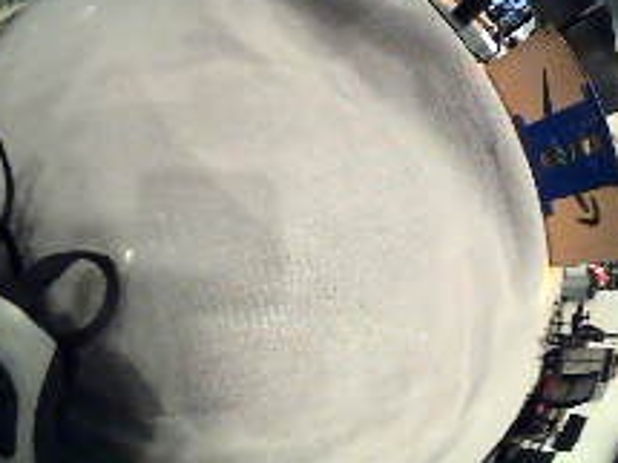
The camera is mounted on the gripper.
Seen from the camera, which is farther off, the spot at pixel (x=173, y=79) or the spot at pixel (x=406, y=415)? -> The spot at pixel (x=406, y=415).
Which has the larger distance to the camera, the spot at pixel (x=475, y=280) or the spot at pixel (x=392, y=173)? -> The spot at pixel (x=475, y=280), I'd say.
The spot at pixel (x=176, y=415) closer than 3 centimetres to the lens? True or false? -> False.
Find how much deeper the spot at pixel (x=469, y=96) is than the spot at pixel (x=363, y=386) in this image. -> 21.8 centimetres behind.
